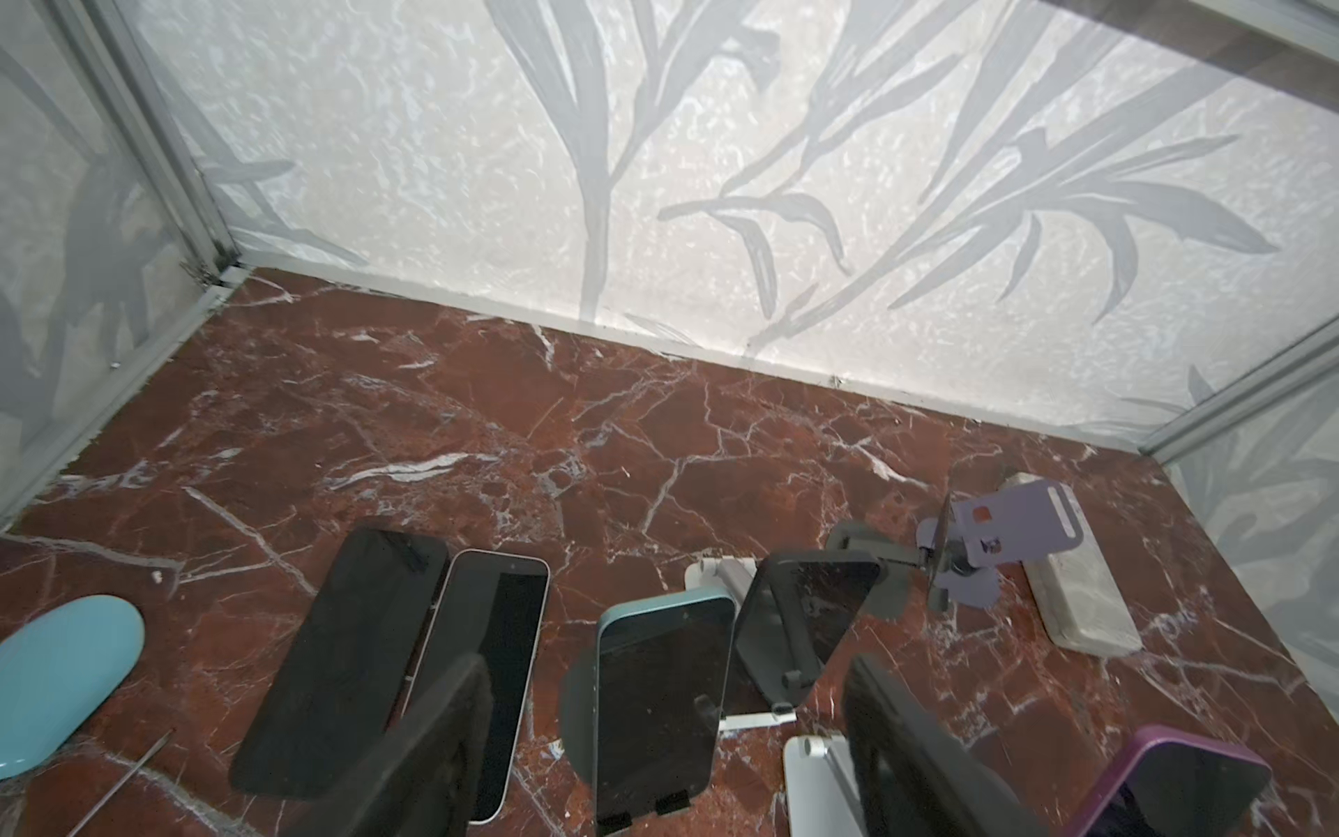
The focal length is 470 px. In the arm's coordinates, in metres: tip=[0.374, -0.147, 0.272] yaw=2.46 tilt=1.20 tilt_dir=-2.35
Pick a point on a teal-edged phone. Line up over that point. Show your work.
Teal-edged phone: at (660, 697)
Spot straight below the gripper: (560, 796)
Error right in the image ≈ 0.037 m
Error up in the image ≈ 0.032 m
Image right, in the arm's axes = (cos(yaw), sin(yaw)) = (cos(2.46), sin(2.46)) = (-0.777, 0.630)
Image up, in the arm's axes = (-sin(yaw), cos(yaw)) = (-0.630, -0.777)
Move = error right × image right + error up × image up = 0.037 × (-0.777, 0.630) + 0.032 × (-0.630, -0.777) = (-0.049, -0.002) m
Goal = tip + move = (0.374, -0.147) + (-0.049, -0.002) = (0.325, -0.149) m
Distance to move = √((-0.049)² + (-0.002)²) = 0.049 m
Lined up to begin with (within 0.02 m)? 0.049 ≥ 0.02, so no
